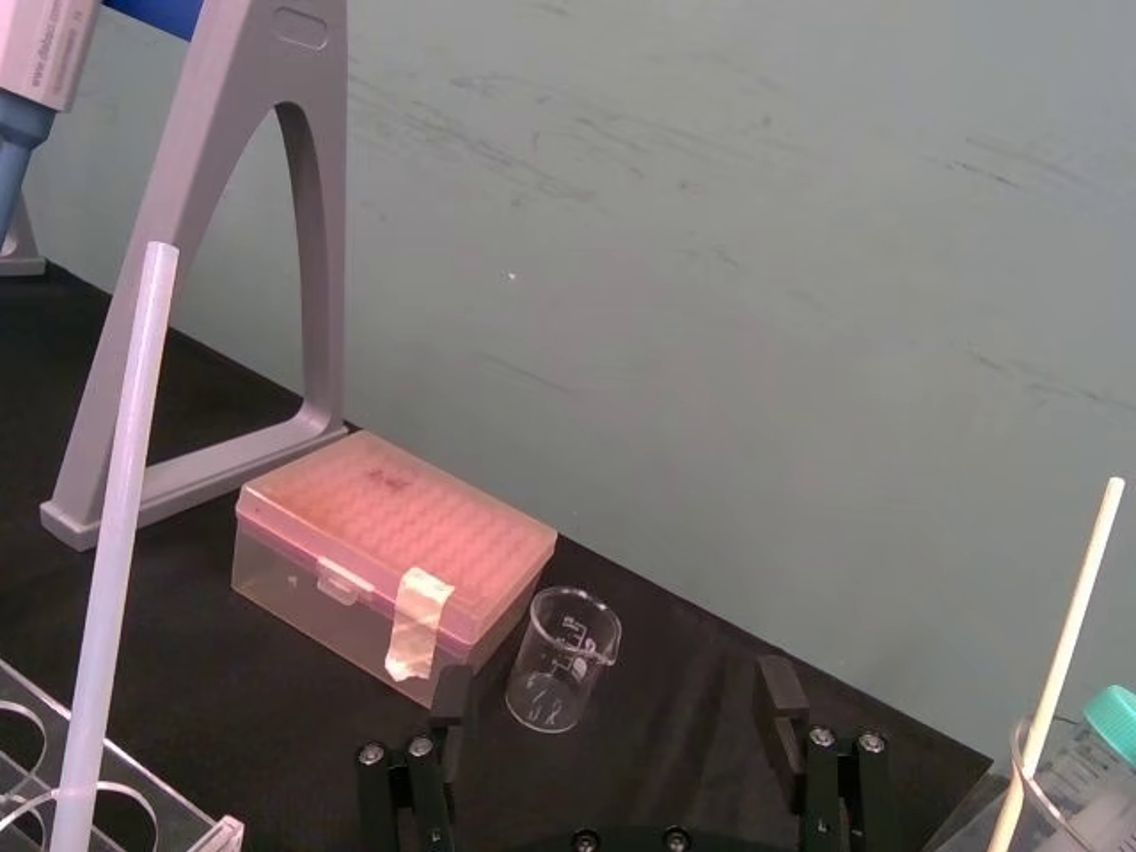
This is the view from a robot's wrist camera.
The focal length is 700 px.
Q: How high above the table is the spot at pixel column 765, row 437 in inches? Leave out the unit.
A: 0.7
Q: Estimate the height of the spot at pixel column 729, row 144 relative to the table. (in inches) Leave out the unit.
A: 9.4
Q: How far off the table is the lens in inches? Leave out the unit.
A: 9.2
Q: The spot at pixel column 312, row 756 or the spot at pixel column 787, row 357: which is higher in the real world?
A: spot at pixel column 787, row 357
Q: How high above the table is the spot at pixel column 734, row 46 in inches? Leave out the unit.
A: 12.1
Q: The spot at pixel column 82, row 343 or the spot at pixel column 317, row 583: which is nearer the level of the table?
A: spot at pixel column 82, row 343
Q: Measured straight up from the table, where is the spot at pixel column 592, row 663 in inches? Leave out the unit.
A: 1.6
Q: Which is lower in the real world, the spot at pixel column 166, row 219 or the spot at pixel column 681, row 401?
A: spot at pixel column 681, row 401
